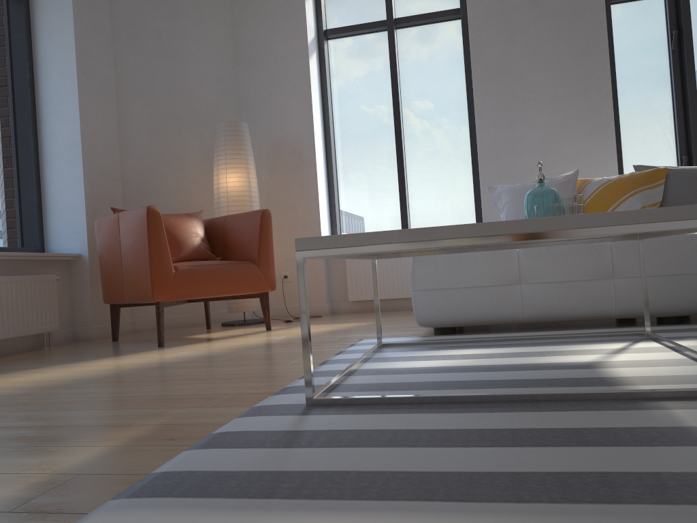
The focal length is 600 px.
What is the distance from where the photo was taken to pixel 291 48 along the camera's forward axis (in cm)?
502

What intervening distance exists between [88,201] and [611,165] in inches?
149

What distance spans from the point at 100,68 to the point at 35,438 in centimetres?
364

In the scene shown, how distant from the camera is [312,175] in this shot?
16.3 ft

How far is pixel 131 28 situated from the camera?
15.4ft

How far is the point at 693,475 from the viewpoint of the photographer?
2.94 ft

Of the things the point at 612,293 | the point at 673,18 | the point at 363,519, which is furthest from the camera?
the point at 673,18

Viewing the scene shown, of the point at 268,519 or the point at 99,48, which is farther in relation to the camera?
the point at 99,48

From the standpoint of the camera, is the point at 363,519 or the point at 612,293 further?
the point at 612,293

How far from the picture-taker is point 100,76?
4418 millimetres

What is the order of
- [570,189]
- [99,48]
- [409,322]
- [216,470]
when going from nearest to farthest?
[216,470] → [570,189] → [409,322] → [99,48]

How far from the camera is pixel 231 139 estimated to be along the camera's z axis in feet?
15.0

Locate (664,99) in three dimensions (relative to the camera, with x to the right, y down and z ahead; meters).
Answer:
(2.53, -1.29, 4.83)

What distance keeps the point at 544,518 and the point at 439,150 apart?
465 cm

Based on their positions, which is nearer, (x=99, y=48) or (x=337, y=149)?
(x=99, y=48)

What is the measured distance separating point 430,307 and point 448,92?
9.37ft

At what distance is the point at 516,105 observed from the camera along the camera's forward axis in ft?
15.2

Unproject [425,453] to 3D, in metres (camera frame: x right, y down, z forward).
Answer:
(0.14, 0.35, 1.09)

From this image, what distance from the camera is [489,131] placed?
15.3 ft

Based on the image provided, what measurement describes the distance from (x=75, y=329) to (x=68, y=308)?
0.16 metres

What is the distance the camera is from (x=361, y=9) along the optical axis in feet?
17.6

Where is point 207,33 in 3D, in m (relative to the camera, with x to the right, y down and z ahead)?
(-1.17, -1.90, 5.01)

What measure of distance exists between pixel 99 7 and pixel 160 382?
3465 millimetres
